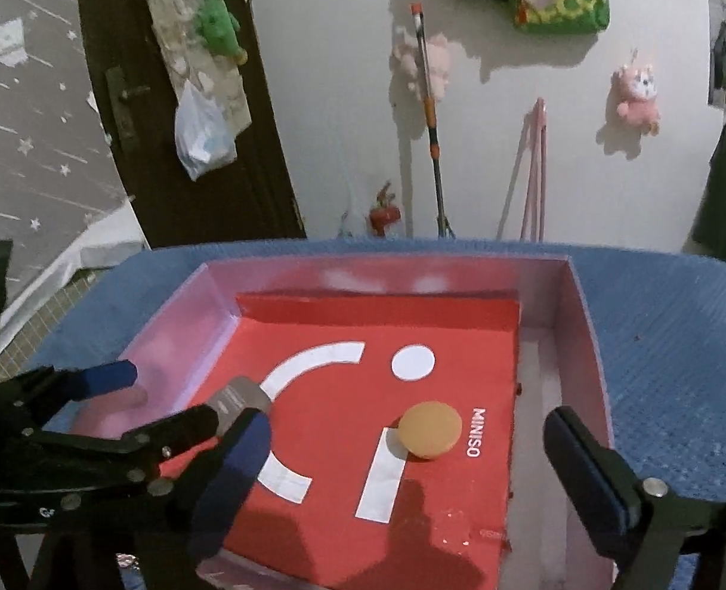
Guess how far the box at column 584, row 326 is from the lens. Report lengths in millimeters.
175

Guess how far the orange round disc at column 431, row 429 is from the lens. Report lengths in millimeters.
201

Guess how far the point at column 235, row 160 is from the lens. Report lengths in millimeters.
1238

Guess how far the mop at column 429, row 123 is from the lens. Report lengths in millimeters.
1120

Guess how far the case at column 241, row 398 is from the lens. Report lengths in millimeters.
252

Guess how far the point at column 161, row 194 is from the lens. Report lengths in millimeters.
935

